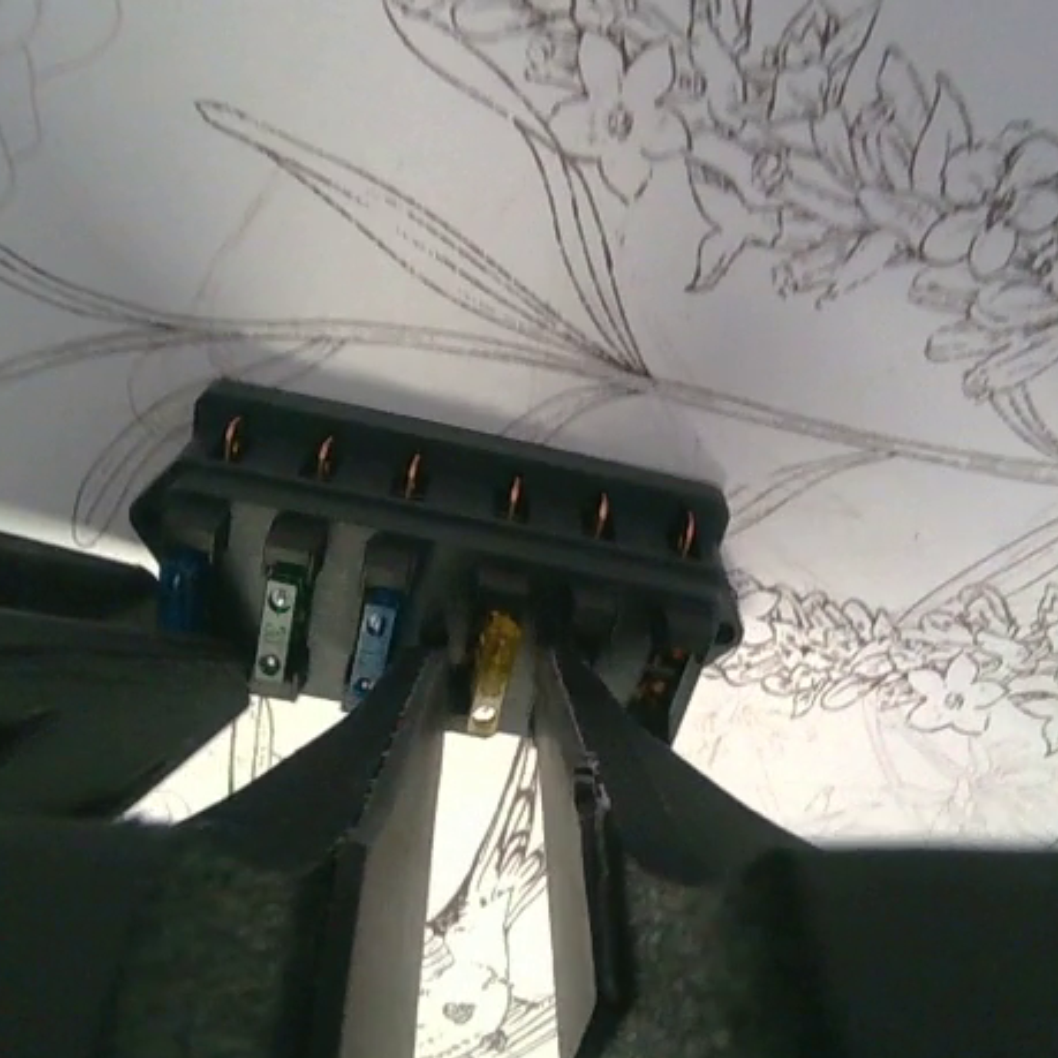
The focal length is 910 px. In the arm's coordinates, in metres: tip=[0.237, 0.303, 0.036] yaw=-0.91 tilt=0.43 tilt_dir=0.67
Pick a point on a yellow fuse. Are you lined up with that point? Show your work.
Yellow fuse: at (501, 635)
Where the gripper would land: (470, 667)
Error right in the image ≈ 0.005 m
Error up in the image ≈ 0.006 m
Image right, in the arm's axes = (cos(yaw), sin(yaw)) = (cos(-0.91), sin(-0.91)) = (0.614, -0.790)
Image up, in the arm's axes = (-sin(yaw), cos(yaw)) = (0.790, 0.614)
Move = error right × image right + error up × image up = 0.005 × (0.614, -0.790) + 0.006 × (0.790, 0.614) = (0.008, 0.000) m
Target = tip + move = (0.237, 0.303) + (0.008, 0.000) = (0.245, 0.303) m
Length of the move = √(0.008² + 0.000²) = 0.008 m
Lined up (within 0.02 m)? 0.008 < 0.02, so yes
